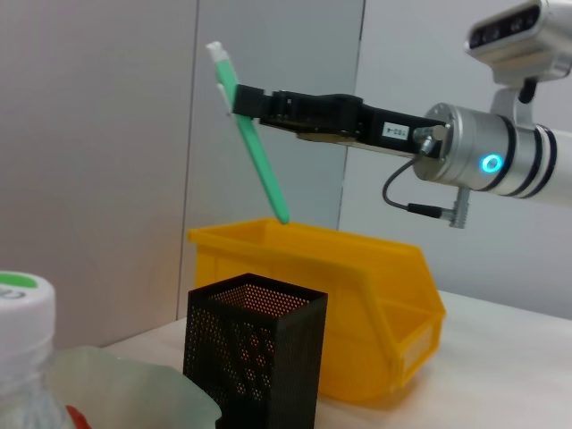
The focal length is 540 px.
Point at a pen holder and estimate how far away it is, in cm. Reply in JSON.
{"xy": [253, 343], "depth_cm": 34.2}
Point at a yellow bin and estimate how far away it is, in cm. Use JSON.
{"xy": [368, 359], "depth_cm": 43.8}
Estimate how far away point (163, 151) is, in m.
0.555
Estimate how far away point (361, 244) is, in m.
0.568
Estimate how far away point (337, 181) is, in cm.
93.0
